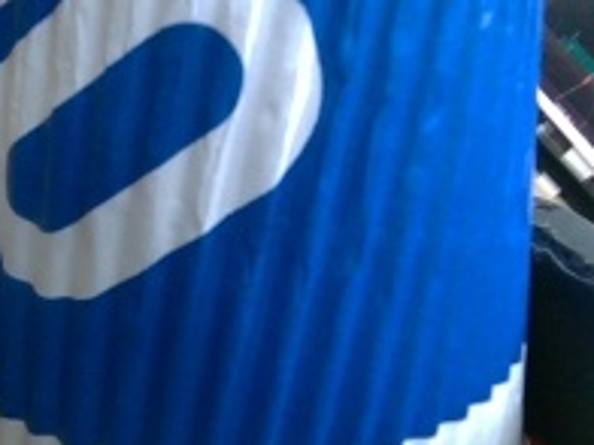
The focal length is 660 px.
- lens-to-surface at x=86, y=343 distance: 54mm
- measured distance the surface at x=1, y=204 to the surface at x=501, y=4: 44mm
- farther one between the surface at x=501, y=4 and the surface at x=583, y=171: The surface at x=583, y=171
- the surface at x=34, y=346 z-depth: 56mm
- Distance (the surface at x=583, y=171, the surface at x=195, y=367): 1917mm
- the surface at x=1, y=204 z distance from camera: 53mm
